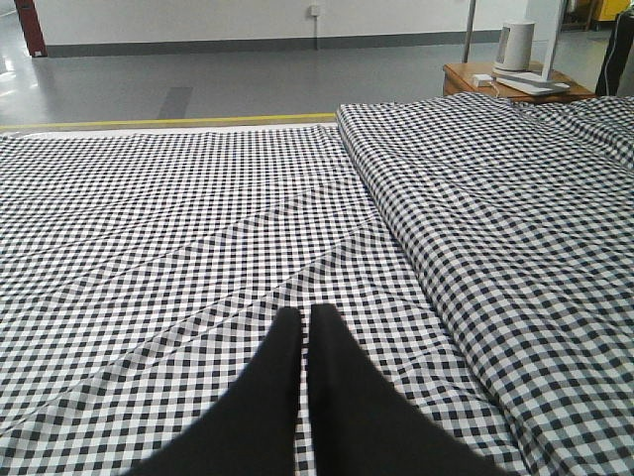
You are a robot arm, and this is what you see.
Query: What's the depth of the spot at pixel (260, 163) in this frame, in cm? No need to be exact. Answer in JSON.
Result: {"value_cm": 126}
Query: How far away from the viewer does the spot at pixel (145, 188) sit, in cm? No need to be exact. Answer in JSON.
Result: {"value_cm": 115}
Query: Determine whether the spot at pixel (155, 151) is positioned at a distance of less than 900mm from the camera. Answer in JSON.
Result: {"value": false}
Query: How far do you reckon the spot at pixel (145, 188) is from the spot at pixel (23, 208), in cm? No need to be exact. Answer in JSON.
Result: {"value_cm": 26}
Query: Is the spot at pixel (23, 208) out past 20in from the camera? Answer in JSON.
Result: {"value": true}
